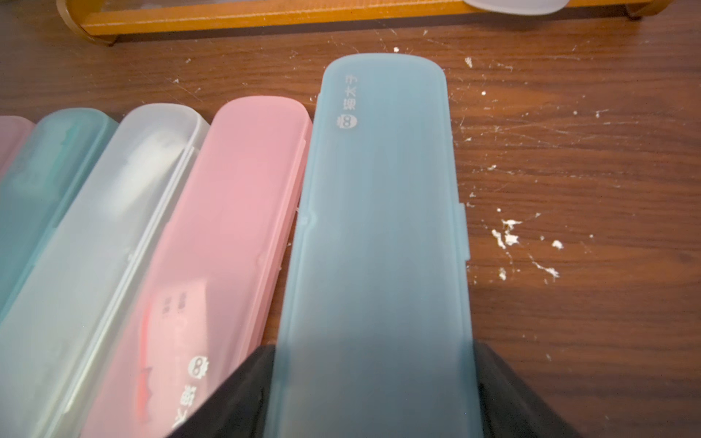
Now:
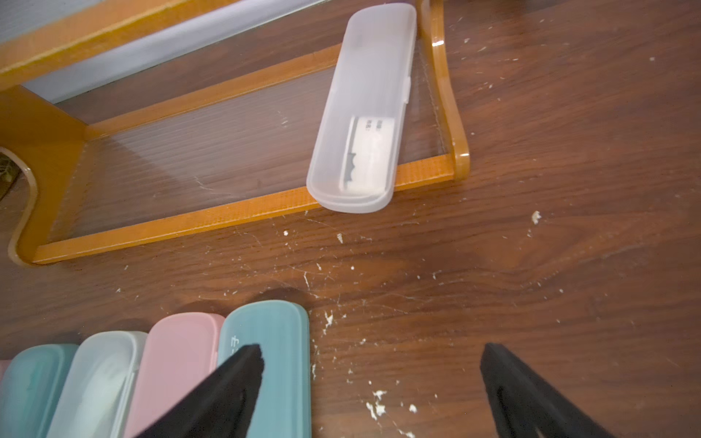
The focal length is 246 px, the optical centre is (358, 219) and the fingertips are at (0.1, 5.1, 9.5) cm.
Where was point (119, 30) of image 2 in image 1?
out of view
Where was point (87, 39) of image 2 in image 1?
out of view
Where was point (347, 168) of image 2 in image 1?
out of view
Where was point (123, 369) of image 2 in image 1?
[181, 141]
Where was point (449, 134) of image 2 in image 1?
out of view
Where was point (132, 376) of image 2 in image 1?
[192, 150]
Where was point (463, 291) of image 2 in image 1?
[639, 135]
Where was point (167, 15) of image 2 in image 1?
out of view
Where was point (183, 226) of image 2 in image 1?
[275, 8]
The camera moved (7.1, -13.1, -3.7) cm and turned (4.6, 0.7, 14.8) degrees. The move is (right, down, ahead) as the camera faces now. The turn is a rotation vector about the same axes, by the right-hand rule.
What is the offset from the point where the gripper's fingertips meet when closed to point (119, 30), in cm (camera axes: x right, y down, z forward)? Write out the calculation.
Match in image 1: out of view, so can't triangulate
Estimated depth: about 13.1 cm
Right of the camera: about -12.8 cm
Down from the camera: about -9.4 cm
From the fingertips = (right, down, depth) - fingertips = (-12.8, -9.4, 13.1) - (0.1, 5.1, 9.5) = (-12.9, -14.5, 3.6) cm
Between the fingers? no
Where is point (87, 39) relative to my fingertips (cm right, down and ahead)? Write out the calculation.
Match in image 1: out of view, so can't triangulate
Estimated depth: about 13.3 cm
Right of the camera: about -14.8 cm
Down from the camera: about -9.1 cm
From the fingertips = (right, down, depth) - fingertips = (-14.8, -9.1, 13.3) - (0.1, 5.1, 9.5) = (-14.9, -14.2, 3.8) cm
Between the fingers? no
